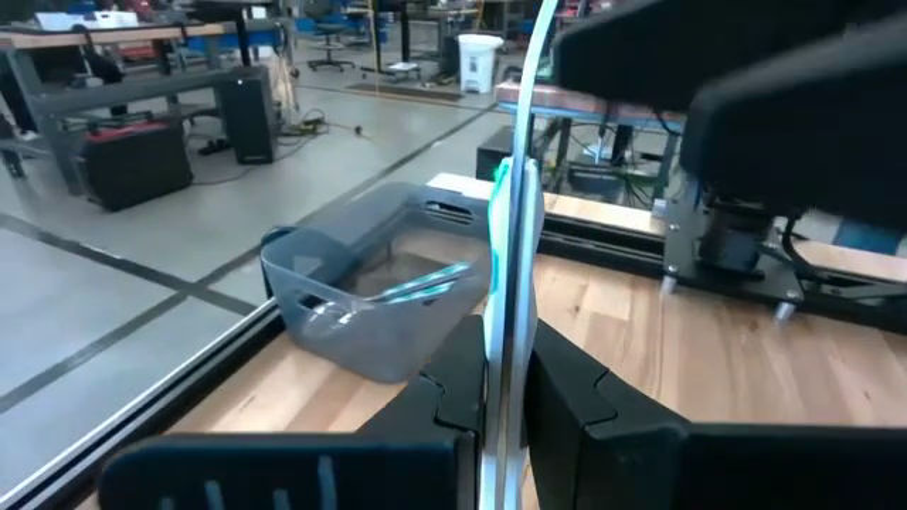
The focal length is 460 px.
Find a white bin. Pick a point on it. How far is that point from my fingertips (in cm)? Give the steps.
Where the fingertips would meet: pixel (499, 339), depth ≈ 11.0 cm
White bin: pixel (479, 44), depth ≈ 473.4 cm
Forward = object depth − fingertip depth = 473.4 − 11.0 = 462.4 cm
Right of the fingertips ≈ 22.9 cm
Down from the fingertips ≈ -224.0 cm
Distance = √(forward² + right² + down²) = √(462.4² + 22.9² + (-224.0)²) = 514.3 cm
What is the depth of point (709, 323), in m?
0.431
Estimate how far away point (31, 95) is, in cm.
243.2
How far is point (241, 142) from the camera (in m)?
3.237
